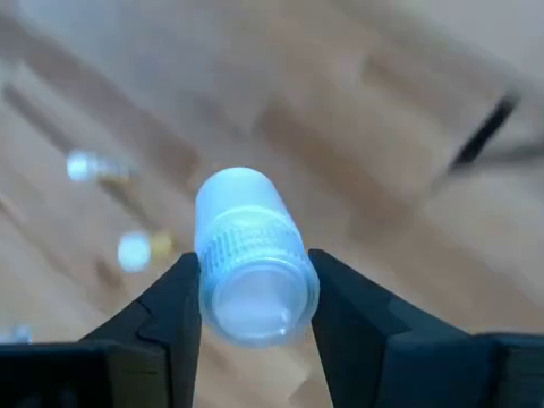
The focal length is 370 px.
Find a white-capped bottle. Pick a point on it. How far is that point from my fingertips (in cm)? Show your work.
Where the fingertips would meet: pixel (257, 267), depth: about 10.9 cm
White-capped bottle: pixel (245, 255), depth: about 9.2 cm
Ahead = object depth - fingertip depth = 9.2 - 10.9 = -1.7 cm
Right of the fingertips: about -0.5 cm
Down from the fingertips: about -0.6 cm
Straight-line distance = sqrt(ahead^2 + right^2 + down^2) = sqrt((-1.7)^2 + (-0.5)^2 + (-0.6)^2) = 1.9 cm
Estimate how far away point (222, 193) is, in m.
0.130
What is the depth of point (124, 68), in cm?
36.2
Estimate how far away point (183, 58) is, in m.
0.347
